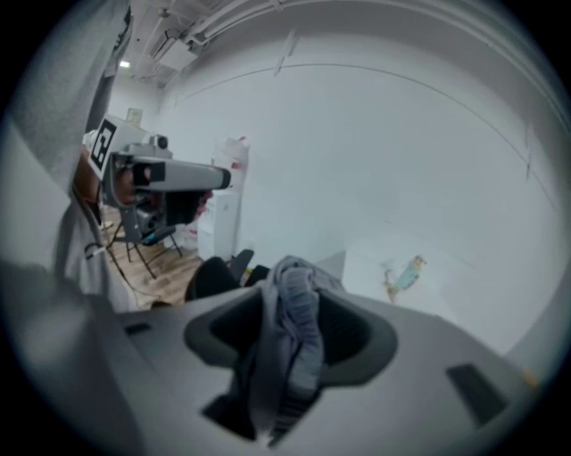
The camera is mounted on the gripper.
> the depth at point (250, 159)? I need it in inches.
46.7 inches from the camera.
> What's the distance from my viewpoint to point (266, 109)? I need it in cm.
Roughly 100.3 centimetres from the viewpoint.
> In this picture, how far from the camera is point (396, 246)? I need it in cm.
Point (396, 246) sits about 79.6 centimetres away.
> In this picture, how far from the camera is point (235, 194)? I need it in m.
The camera is 1.256 metres from point (235, 194).
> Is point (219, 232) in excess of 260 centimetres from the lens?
No
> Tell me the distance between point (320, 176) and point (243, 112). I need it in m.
Around 1.078 metres, point to point.
